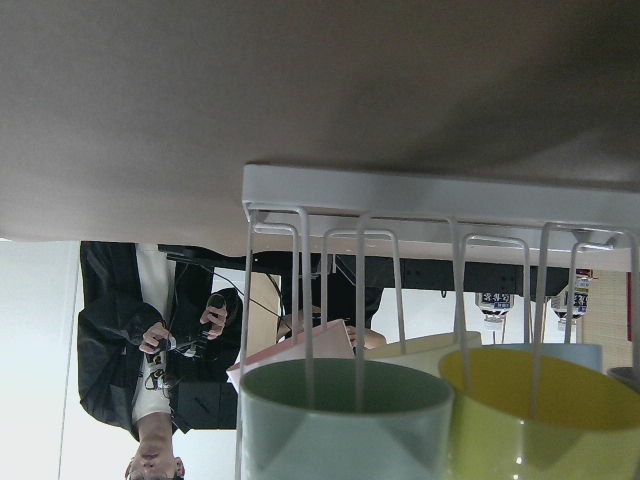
point x=568, y=349 z-depth - 26 cm.
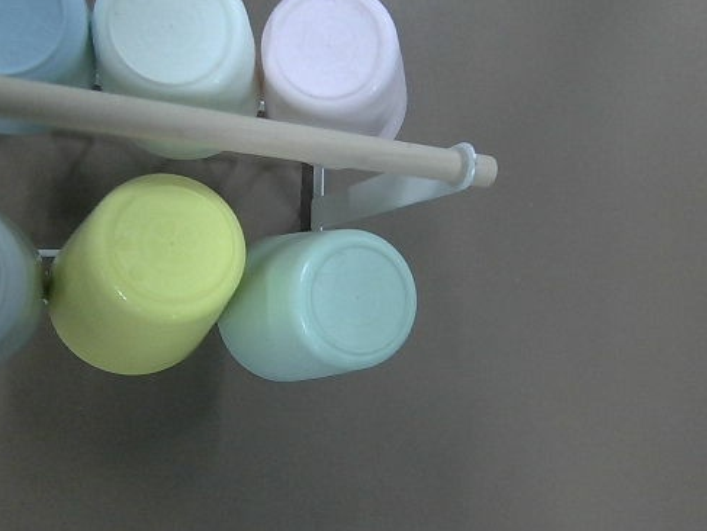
point x=648, y=205 z-depth - 57 cm.
